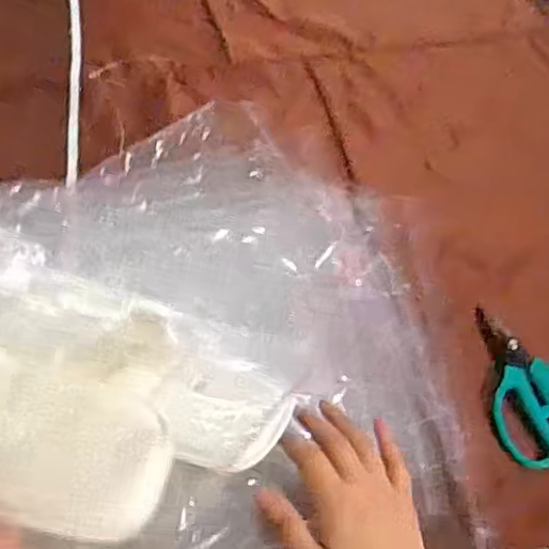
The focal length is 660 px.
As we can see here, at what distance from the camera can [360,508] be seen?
1.301ft

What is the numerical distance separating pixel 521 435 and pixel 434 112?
15.45 inches

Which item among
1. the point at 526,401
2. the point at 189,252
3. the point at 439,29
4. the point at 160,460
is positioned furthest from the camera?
the point at 439,29

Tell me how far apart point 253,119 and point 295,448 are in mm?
337

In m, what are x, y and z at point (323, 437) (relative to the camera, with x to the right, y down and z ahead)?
(0.033, 0.112, 0.439)

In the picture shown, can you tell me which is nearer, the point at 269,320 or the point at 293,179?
the point at 269,320

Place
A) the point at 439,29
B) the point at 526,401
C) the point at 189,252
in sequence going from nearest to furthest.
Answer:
1. the point at 526,401
2. the point at 189,252
3. the point at 439,29

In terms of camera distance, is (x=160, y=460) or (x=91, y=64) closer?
(x=160, y=460)

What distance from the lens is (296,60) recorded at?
80.5 centimetres

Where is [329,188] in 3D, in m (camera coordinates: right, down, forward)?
(0.049, -0.074, 0.602)

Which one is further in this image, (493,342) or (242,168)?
(242,168)

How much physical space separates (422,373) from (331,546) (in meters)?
0.186

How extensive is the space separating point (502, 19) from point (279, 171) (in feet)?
1.380

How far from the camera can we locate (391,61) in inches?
31.98

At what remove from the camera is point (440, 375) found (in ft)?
1.700

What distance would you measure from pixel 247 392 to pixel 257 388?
0.012 m

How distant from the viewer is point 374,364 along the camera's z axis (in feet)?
1.681

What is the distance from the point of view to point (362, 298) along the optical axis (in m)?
0.549

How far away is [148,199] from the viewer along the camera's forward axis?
0.611 meters

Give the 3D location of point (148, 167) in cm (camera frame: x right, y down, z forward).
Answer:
(-11.5, -9.5, 62.8)

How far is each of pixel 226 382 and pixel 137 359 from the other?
0.068 metres

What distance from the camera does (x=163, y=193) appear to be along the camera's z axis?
2.013 feet

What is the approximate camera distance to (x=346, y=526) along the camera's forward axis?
384 millimetres
